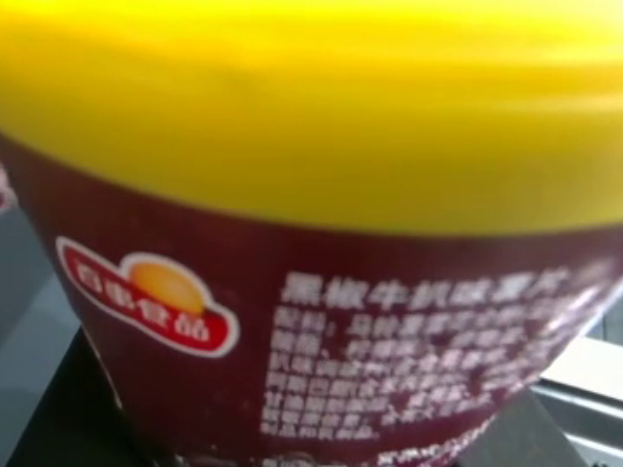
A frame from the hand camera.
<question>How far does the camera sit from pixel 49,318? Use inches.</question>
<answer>Somewhere near 10.6 in.</answer>
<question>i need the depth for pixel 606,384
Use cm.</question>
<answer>Close to 52.6 cm.</answer>
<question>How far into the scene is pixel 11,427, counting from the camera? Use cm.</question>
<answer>Around 23.1 cm.</answer>
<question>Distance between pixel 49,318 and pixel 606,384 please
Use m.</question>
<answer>Roughly 0.469 m in a straight line.</answer>
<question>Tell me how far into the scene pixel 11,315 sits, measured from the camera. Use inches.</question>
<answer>Roughly 10.4 in.</answer>
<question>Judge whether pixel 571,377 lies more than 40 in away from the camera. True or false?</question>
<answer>False.</answer>
